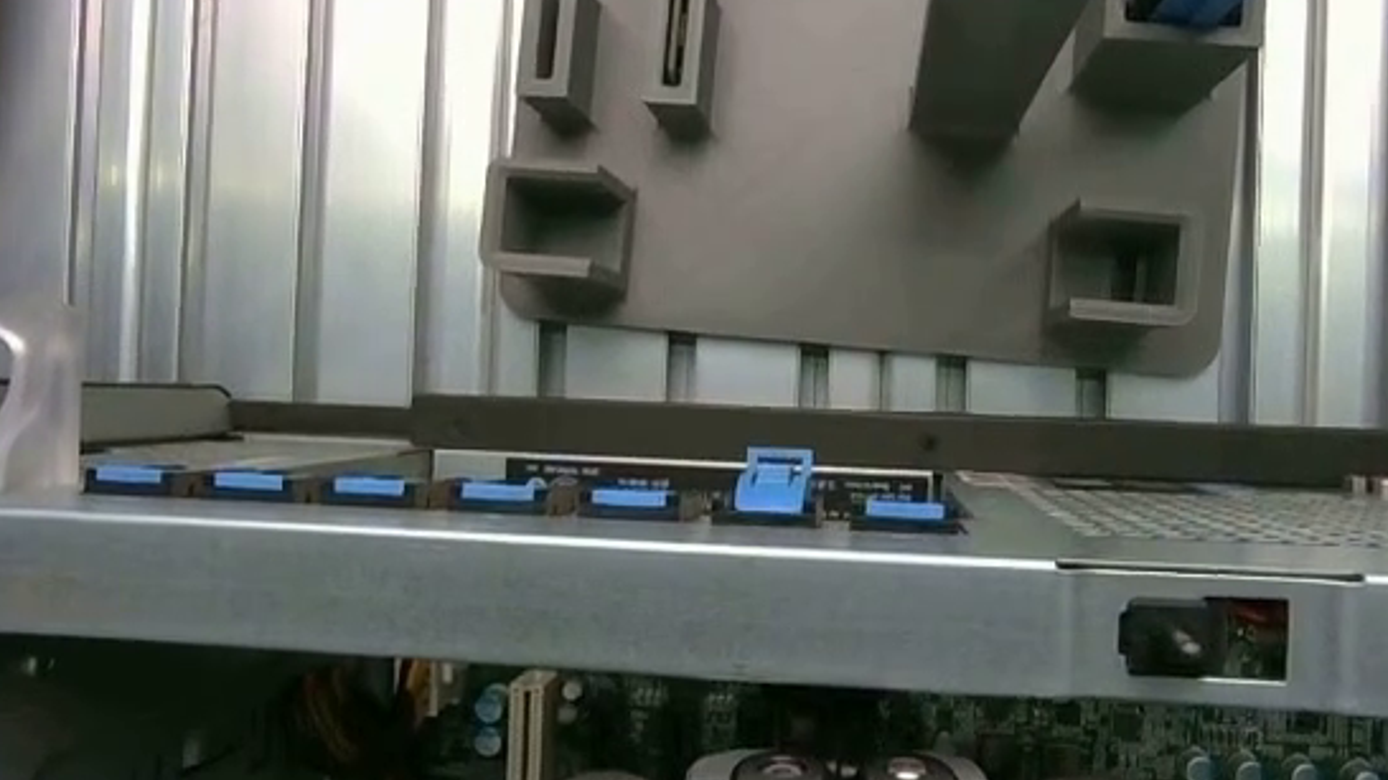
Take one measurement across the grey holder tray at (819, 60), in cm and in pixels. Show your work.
Actual size ≈ 20.6 cm
Opposite edges: (524, 23), (1243, 115)
Size in the image = √((1243 − 524)² + (115 − 23)²) = 725 px
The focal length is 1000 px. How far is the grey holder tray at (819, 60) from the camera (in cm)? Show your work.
Distance = focal length × actual size ÷ size in the image = 1000 × 20.6 ÷ 725 = 28.4 cm
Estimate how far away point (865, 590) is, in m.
0.125
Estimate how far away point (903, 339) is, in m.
0.292
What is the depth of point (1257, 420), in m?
0.283
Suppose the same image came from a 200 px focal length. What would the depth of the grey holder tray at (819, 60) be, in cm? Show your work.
Distance = focal length × actual size ÷ size in the image = 200 × 20.6 ÷ 725 = 5.7 cm
